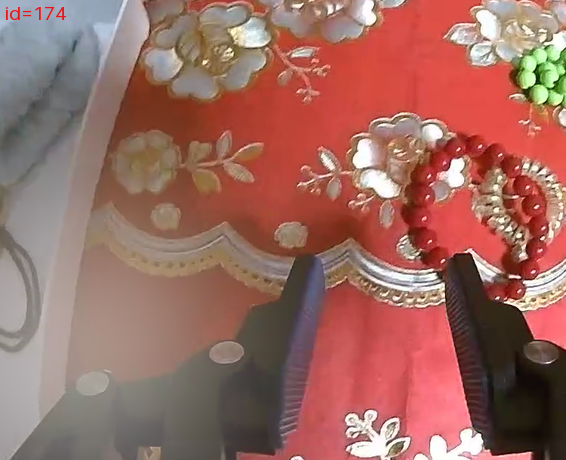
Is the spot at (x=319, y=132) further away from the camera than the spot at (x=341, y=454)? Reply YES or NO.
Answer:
YES
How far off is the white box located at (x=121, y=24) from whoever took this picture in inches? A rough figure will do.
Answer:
7 in
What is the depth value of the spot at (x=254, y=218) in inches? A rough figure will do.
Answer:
7 in
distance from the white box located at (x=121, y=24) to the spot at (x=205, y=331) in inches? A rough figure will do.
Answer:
5 in
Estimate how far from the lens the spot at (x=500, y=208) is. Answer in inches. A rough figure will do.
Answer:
7 in
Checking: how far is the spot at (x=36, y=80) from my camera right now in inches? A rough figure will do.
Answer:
6 in
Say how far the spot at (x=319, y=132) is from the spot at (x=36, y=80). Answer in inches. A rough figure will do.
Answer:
5 in
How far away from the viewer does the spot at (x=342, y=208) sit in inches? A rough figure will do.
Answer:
7 in
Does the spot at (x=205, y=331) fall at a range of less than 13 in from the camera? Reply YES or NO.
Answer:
YES
